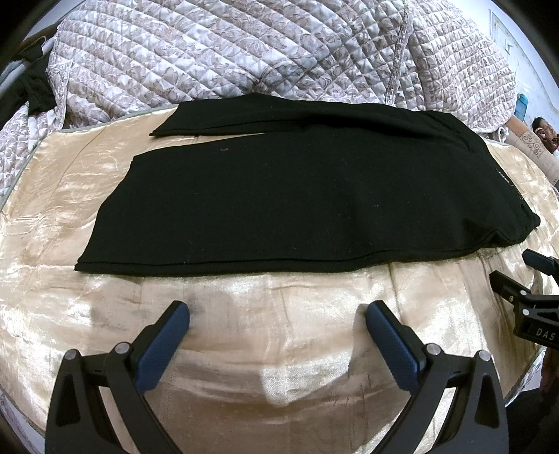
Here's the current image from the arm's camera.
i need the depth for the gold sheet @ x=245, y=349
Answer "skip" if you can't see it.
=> 3.7 inches.
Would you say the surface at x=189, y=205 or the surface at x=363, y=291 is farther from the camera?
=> The surface at x=189, y=205.
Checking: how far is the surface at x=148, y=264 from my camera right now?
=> 4.6 inches.
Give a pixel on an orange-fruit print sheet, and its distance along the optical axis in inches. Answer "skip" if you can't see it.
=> skip
